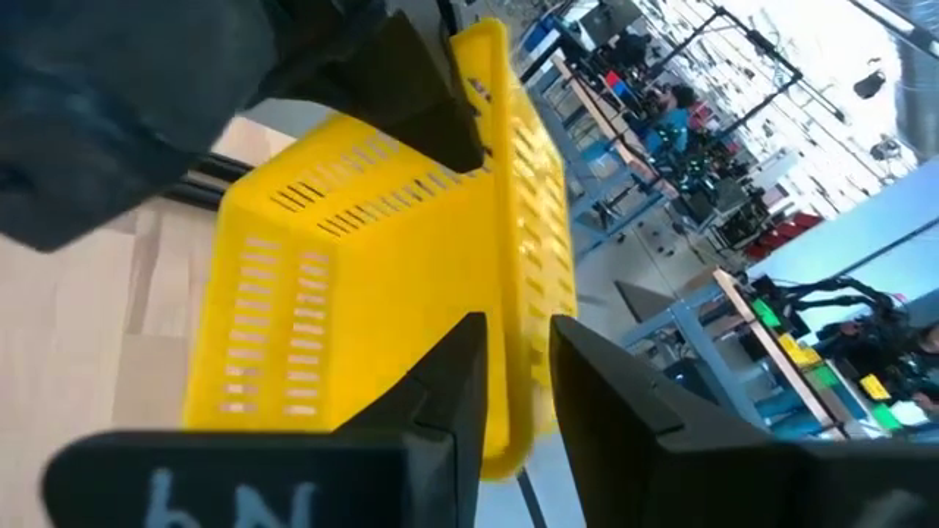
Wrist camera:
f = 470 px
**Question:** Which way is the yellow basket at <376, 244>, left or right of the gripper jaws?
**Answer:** left

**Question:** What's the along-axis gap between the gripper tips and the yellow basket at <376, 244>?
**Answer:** 12.5 centimeters

